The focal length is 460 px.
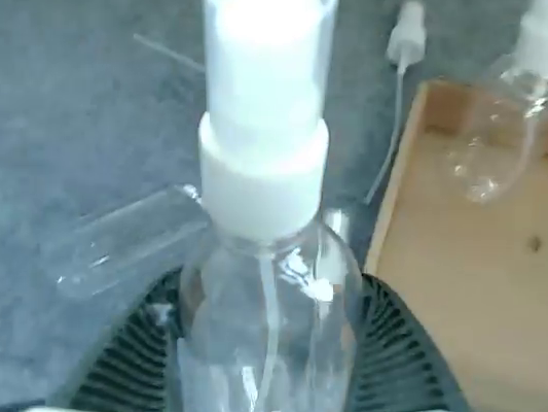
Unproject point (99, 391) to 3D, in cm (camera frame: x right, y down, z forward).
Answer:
(-3.0, 3.2, 8.1)

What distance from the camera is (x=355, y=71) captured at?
30.1 centimetres

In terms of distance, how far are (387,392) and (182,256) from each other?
0.201m

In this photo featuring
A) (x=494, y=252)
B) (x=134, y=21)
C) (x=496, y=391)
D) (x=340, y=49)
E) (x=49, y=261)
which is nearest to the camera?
(x=496, y=391)

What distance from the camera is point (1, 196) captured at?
0.989 feet

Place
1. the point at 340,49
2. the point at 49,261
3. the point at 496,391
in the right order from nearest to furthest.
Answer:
the point at 496,391 < the point at 49,261 < the point at 340,49

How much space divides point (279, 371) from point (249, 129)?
0.061 m

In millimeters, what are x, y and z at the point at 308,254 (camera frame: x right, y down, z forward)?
(7, 10, 99)

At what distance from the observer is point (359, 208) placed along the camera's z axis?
268 millimetres

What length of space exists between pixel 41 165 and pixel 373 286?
264 millimetres

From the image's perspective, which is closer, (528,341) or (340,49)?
(528,341)

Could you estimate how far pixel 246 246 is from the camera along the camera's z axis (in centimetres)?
9.4

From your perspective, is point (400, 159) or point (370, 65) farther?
point (370, 65)

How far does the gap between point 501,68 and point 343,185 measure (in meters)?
0.111

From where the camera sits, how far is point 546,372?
22.5cm

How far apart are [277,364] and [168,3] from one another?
0.310 metres

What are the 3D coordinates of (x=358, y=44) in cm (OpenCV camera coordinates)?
(5.7, -10.8, 30.9)

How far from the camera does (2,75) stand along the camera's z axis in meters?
0.338

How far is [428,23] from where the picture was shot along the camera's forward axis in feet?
1.010

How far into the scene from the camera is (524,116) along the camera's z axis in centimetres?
19.0

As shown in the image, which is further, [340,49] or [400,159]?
[340,49]

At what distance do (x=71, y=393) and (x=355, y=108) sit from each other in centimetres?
24.7

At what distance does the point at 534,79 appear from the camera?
0.568 ft
